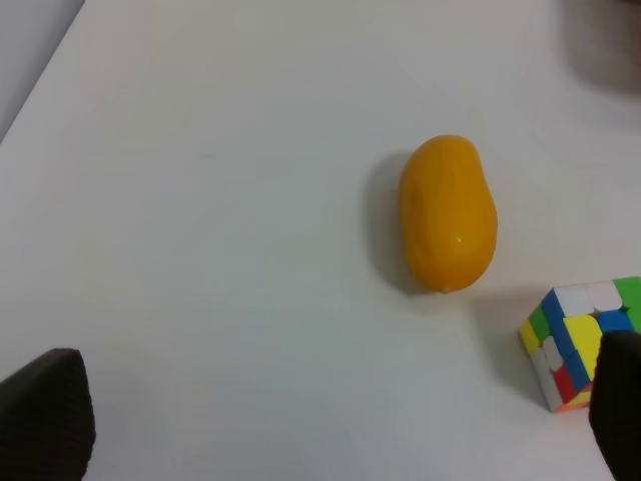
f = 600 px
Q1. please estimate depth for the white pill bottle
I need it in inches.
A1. There isn't a white pill bottle in this view.

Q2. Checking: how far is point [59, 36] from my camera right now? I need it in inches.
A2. That's 16.3 inches.

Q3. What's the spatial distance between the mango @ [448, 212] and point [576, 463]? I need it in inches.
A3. ~4.3 inches

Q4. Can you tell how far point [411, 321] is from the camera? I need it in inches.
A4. It's about 10.8 inches away.

